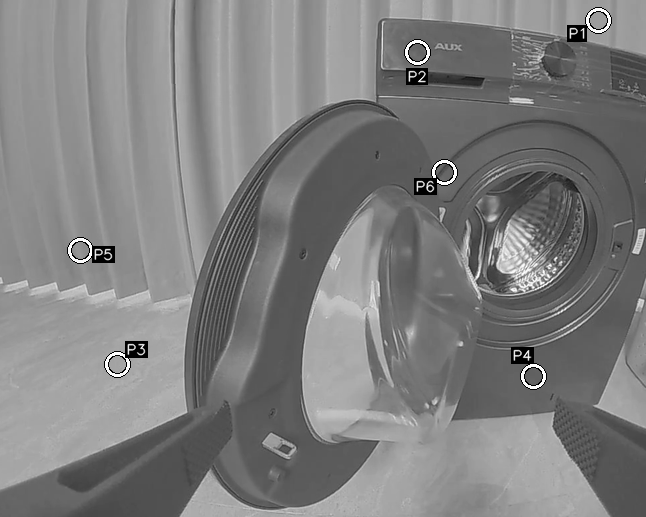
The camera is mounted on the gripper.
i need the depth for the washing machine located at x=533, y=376 approx. 67.6 centimetres
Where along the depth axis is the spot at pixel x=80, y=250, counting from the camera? approx. 130.5 centimetres
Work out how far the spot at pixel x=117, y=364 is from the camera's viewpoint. approx. 103.0 centimetres
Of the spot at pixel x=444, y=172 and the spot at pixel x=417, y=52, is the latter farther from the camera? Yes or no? no
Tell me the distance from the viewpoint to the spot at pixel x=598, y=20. approx. 75.0 centimetres
